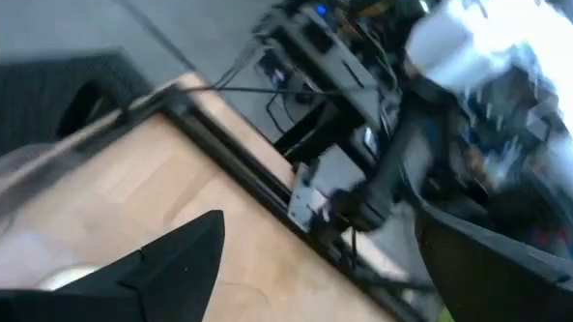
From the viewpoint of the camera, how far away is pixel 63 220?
0.980 feet

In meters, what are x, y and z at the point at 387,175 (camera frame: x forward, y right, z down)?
(0.517, 0.168, 0.024)

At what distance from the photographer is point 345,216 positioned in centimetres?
55.3

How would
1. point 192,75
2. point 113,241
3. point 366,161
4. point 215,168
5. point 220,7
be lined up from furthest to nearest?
point 220,7 → point 366,161 → point 192,75 → point 215,168 → point 113,241

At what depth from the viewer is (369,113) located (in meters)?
0.872

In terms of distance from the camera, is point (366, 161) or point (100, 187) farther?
point (366, 161)

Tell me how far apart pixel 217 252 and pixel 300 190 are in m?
0.508

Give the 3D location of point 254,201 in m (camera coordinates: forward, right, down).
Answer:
(0.522, -0.053, 0.068)

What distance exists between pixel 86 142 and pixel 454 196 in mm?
455

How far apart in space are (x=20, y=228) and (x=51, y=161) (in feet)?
0.216

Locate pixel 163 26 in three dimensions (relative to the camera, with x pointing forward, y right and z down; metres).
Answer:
(2.068, -0.810, -0.886)

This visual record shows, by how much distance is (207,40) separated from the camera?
241.5 centimetres

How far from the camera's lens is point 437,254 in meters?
0.091

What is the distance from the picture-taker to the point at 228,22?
2.910 metres

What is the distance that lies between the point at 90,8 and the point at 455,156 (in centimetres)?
201.1

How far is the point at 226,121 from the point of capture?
1.862 ft

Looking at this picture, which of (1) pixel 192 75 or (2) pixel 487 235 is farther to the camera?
(1) pixel 192 75

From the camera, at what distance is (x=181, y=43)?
2.116 meters

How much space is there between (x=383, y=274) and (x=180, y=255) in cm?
62.7

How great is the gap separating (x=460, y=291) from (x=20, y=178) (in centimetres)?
33.4

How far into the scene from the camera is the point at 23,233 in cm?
27.1

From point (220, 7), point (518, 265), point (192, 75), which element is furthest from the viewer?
point (220, 7)

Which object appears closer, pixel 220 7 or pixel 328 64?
pixel 328 64
